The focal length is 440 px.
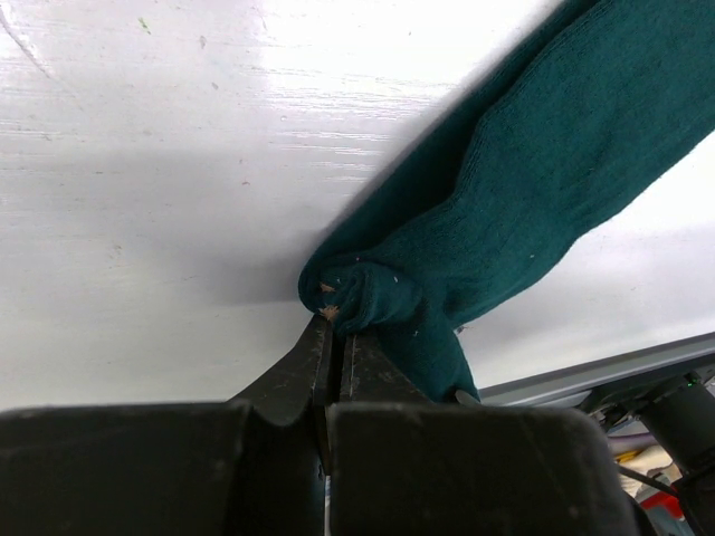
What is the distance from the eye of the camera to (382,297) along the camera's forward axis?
12.7cm

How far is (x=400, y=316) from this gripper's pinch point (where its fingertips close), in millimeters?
23

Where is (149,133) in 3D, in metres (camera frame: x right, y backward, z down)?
(-0.047, -0.096, -0.031)

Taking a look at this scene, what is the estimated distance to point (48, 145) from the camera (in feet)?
0.297

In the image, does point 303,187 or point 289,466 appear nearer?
point 289,466

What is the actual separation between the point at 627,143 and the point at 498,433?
0.467 ft

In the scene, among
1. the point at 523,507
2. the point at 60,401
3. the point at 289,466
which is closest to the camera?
the point at 523,507

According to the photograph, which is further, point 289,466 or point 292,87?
point 292,87

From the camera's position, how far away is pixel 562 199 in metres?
0.148

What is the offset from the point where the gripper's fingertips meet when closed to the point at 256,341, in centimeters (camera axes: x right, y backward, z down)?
(-3.3, -1.2, 0.8)

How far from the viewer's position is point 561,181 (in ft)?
0.465

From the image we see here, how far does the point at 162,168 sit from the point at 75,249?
3.3 cm

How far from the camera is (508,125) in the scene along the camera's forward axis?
0.121 m

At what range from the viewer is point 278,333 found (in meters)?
0.163

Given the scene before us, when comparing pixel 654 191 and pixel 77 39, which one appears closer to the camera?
pixel 77 39

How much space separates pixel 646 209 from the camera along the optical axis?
188 millimetres

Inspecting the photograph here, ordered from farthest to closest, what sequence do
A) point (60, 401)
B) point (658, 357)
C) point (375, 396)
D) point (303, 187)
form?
point (658, 357), point (60, 401), point (303, 187), point (375, 396)

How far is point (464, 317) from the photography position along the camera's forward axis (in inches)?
6.78

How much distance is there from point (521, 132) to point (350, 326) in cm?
7.3

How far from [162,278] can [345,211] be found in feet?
0.186

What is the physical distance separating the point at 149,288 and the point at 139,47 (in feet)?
0.221

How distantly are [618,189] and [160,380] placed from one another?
0.178 m

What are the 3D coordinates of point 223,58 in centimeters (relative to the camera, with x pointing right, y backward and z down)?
(-2.8, -9.0, -4.5)

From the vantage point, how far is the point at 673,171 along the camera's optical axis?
17.4 centimetres

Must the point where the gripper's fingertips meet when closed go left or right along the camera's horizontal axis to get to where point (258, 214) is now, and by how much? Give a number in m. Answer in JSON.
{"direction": "left", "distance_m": 0.023}

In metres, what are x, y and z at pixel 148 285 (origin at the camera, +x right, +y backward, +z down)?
(-0.062, -0.126, 0.003)

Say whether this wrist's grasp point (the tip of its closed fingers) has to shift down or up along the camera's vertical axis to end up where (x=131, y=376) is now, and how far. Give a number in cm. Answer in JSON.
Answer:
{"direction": "down", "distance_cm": 2.0}
